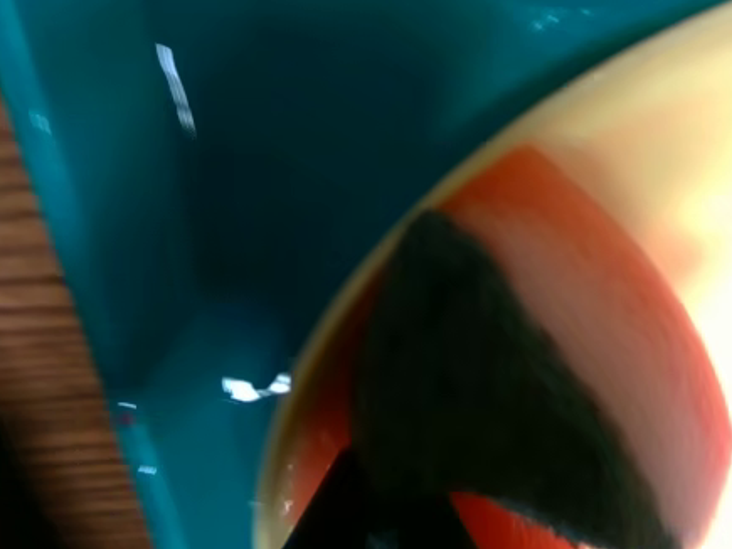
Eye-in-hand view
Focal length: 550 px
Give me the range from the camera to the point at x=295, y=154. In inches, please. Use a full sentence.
The depth of the point at x=295, y=154 is 3.3 inches.

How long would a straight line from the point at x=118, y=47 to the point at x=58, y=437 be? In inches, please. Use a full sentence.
The distance from the point at x=118, y=47 to the point at x=58, y=437 is 3.1 inches.

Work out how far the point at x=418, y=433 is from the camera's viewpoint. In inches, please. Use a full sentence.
The estimated depth of the point at x=418, y=433 from the camera is 3.0 inches.

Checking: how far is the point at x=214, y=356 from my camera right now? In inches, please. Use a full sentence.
The range from the camera to the point at x=214, y=356 is 3.9 inches.

